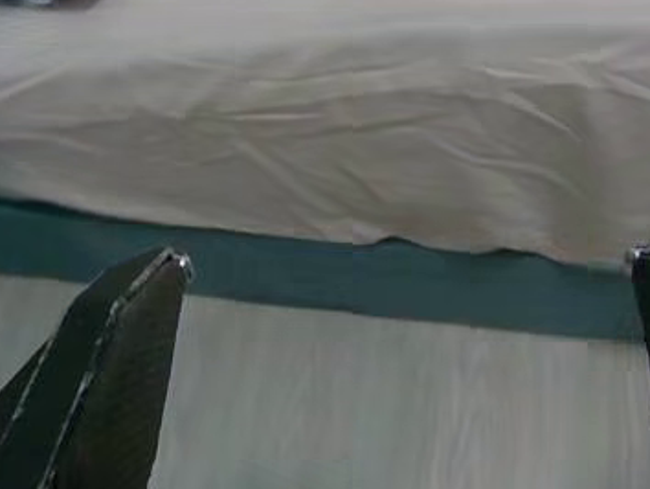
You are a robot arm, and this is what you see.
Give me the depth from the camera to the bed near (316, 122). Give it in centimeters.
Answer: 51.3 centimeters.
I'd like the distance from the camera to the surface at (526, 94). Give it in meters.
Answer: 0.445 meters.
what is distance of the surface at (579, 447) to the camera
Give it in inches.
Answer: 28.9 inches.
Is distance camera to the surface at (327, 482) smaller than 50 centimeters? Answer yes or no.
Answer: No.
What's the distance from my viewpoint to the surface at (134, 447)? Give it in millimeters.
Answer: 90 millimeters.
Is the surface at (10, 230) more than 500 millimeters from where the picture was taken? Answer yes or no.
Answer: Yes.
